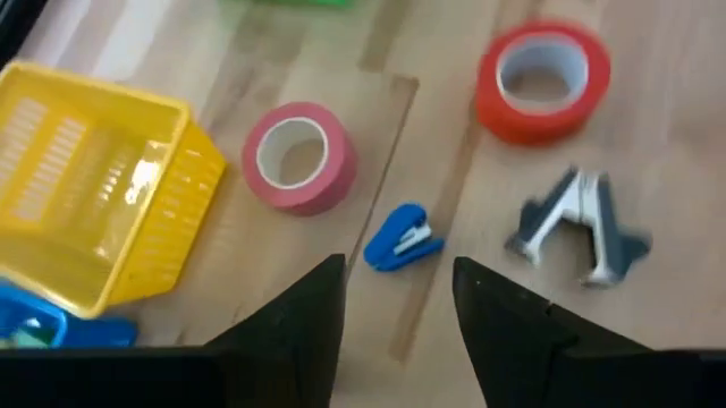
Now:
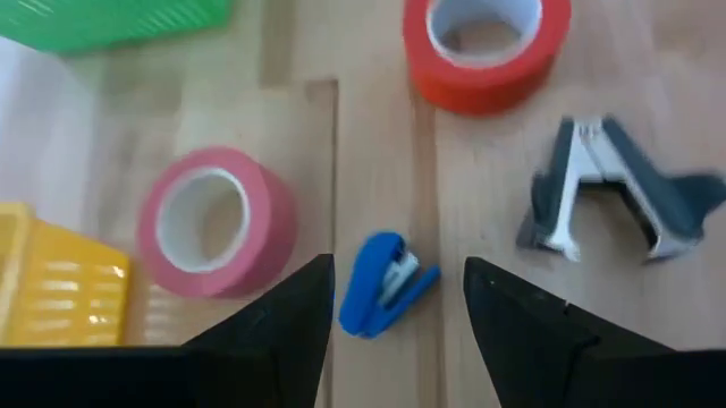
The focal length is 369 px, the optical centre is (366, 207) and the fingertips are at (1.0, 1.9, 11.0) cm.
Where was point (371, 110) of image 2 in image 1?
[436, 113]
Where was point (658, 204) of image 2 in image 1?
[608, 250]
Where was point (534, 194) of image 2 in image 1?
[523, 215]
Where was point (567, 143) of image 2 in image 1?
[564, 187]
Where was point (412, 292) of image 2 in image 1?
[420, 251]
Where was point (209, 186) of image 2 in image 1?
[303, 131]
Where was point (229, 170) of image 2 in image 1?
[320, 124]
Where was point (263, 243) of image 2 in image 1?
[330, 182]
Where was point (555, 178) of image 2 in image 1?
[542, 209]
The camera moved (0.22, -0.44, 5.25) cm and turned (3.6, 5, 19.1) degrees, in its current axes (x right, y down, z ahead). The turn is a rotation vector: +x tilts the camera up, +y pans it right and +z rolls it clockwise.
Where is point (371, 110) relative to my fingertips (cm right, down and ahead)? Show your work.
Match in image 1: (436, 113)
Lens distortion: small
Corrected for the turn = (436, 113) rotated by (-3.6, -5, -19.1) degrees = (373, 126)
Parallax in y = 126 − 110 = 16 px
Pixels from centre = 126 − 207 = -81 px
Depth = (focal length × move down − pixels from centre × move ahead) ÷ parallax = (369 × (-0.44) − (-81) × 5.25) ÷ 16 = (-162.36 − (-425.25)) ÷ 16 = 262.89 ÷ 16 = 16.4 cm
Right of the camera = (x − centre x) × depth ÷ focal length = (371 − 366) × 16.4 ÷ 369 = 0.2 cm
Down from the camera = (y − centre y) × depth ÷ focal length = (110 − 207) × 16.4 ÷ 369 = -4.3 cm
From the fingertips = (right, down, depth) − fingertips = (0.2, -4.3, 16.4) − (1.0, 1.9, 11.0) = (-0.8, -6.2, 5.4) cm
Between the fingers? no
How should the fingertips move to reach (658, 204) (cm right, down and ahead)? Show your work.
Match in image 1: (608, 250)
Lens distortion: small
Corrected for the turn = (608, 250) rotated by (-3.6, -5, -19.1) degrees = (570, 198)
Parallax in x = 570 − 658 = -88 px
Pixels from centre = 570 − 366 = 204 px
Depth = (focal length × move right − pixels from centre × move ahead) ÷ parallax = (369 × 0.22 − 204 × 5.25) ÷ (-88) = (81.18 − 1071) ÷ (-88) = -989.82 ÷ (-88) = 11.2 cm
Right of the camera = (x − centre x) × depth ÷ focal length = (658 − 366) × 11.2 ÷ 369 = 8.9 cm
Down from the camera = (y − centre y) × depth ÷ focal length = (204 − 207) × 11.2 ÷ 369 = -0.1 cm
From the fingertips = (right, down, depth) − fingertips = (8.9, -0.1, 11.2) − (1.0, 1.9, 11.0) = (7.9, -2.0, 0.2) cm
Between the fingers? no
